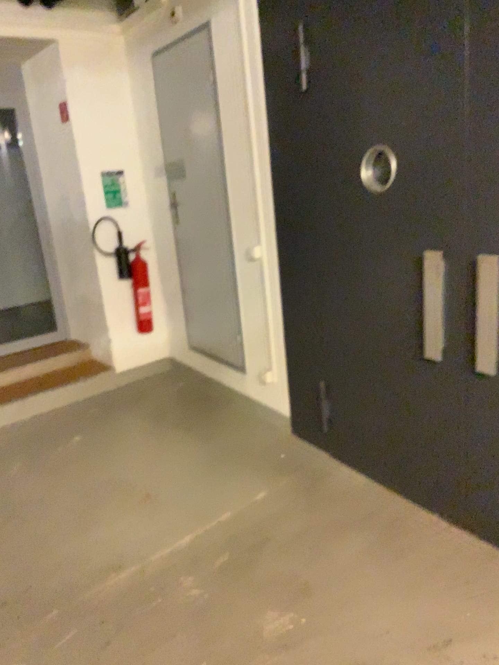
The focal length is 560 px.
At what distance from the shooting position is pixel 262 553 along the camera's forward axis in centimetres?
242

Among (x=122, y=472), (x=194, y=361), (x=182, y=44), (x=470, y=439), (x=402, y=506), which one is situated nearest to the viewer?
(x=470, y=439)

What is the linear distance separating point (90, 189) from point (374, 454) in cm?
289

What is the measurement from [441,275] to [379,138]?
641mm

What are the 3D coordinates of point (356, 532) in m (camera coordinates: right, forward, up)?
(0.48, 2.50, -0.92)

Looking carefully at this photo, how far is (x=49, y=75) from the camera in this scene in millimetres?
4203

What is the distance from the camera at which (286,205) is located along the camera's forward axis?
118 inches

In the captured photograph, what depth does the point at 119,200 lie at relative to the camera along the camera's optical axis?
4.39 metres

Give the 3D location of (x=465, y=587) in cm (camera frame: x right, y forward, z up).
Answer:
(83, 214, -100)

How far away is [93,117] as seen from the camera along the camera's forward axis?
13.7 feet

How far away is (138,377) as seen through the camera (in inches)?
180

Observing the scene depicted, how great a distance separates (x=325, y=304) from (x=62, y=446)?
6.40 feet

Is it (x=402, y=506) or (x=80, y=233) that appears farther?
(x=80, y=233)

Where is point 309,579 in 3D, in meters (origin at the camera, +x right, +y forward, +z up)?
(0.24, 2.24, -1.01)

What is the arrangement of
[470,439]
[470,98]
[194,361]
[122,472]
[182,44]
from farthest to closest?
1. [194,361]
2. [182,44]
3. [122,472]
4. [470,439]
5. [470,98]

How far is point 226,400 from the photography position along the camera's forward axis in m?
4.00

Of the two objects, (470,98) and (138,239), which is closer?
(470,98)

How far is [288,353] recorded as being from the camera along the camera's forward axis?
3.31 m

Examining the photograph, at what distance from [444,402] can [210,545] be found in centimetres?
120

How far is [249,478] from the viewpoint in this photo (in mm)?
3043

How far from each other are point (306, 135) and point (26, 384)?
9.60ft

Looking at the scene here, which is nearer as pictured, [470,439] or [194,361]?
[470,439]

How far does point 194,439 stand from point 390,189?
1992mm
